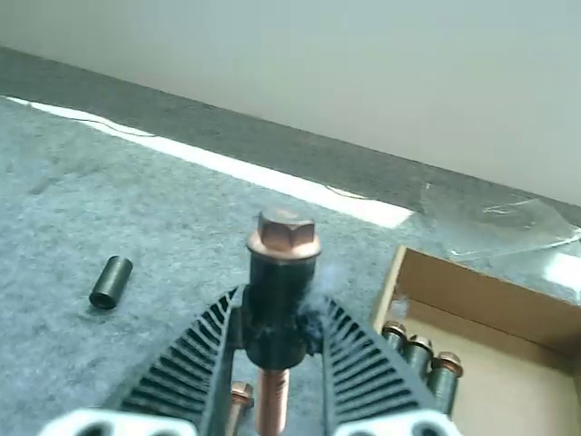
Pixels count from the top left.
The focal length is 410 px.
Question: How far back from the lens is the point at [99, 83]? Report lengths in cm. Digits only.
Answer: 52.6

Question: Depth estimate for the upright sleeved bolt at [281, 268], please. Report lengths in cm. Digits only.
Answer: 10.7

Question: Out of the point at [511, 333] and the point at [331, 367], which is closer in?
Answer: point at [331, 367]

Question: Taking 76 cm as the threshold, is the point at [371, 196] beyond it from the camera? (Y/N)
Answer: N.

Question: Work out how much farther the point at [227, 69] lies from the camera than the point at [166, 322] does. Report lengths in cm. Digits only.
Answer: 21.4

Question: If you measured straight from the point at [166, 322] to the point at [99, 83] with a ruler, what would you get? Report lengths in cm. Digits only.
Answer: 38.6

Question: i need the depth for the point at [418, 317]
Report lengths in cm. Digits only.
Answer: 30.7

